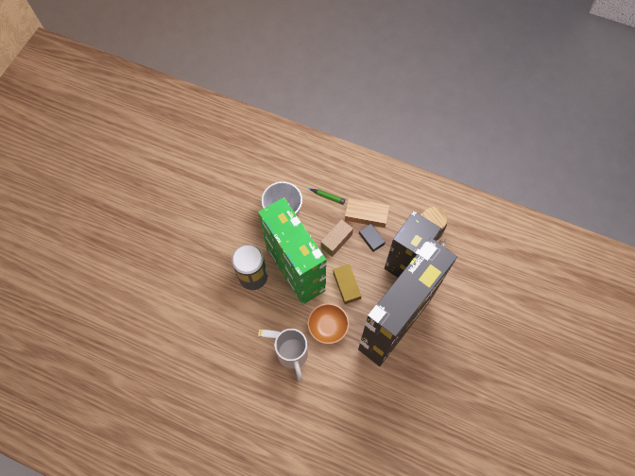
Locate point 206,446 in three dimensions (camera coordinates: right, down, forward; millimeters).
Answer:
(-227, 426, 1216)

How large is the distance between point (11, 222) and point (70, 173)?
0.176m

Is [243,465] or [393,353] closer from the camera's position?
[243,465]

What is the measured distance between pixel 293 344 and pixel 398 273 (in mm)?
279

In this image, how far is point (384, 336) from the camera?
41.56 inches

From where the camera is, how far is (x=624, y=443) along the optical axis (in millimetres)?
1214

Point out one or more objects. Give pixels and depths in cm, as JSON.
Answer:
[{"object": "block", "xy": [367, 212], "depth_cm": 138.3}, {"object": "box", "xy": [336, 238], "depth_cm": 134.4}]

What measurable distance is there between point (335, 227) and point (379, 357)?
31.7 cm

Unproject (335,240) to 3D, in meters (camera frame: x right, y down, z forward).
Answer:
(0.042, 0.005, 1.343)

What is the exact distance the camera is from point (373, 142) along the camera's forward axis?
2.461m

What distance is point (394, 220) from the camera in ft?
4.606

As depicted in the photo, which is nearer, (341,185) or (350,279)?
(350,279)

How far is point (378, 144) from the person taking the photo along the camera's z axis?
8.058 feet

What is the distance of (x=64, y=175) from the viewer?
145.3 cm

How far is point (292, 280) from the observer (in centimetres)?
125.8

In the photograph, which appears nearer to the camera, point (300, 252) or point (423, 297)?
point (423, 297)

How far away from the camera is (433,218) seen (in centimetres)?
129.3

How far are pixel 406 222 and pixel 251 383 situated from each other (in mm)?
471
